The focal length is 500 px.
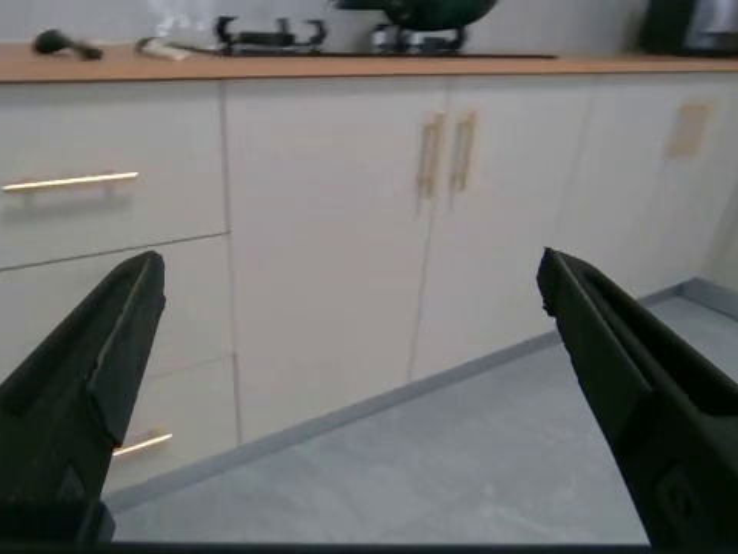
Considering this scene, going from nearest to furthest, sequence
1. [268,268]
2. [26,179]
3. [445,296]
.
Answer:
1. [26,179]
2. [268,268]
3. [445,296]

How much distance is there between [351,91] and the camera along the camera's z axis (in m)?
0.733

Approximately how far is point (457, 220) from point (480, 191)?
7.3 cm

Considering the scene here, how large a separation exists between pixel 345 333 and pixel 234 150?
420mm

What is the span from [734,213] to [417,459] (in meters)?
1.417

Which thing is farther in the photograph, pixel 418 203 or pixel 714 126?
pixel 714 126

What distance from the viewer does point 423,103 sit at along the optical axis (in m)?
0.824

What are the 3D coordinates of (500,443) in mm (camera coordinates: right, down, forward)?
(291, 375, 1154)

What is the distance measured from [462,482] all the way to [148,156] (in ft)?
2.812

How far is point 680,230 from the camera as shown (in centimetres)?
162.3

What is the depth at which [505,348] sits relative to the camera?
4.343 feet

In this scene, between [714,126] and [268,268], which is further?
[714,126]

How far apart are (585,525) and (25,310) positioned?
103.0 cm

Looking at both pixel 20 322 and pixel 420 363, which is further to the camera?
pixel 420 363

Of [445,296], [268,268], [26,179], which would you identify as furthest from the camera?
[445,296]

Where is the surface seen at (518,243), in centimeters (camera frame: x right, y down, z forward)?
(33.1, -7.3, 115.7)

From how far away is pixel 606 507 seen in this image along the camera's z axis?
1.039 meters

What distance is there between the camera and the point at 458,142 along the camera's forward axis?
0.912 meters

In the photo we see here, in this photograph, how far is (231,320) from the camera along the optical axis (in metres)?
0.781

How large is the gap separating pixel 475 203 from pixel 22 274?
0.783 meters

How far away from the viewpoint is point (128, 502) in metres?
0.859

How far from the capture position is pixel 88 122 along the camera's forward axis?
0.548 m

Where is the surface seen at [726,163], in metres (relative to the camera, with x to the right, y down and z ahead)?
(1.052, -0.335, 1.586)
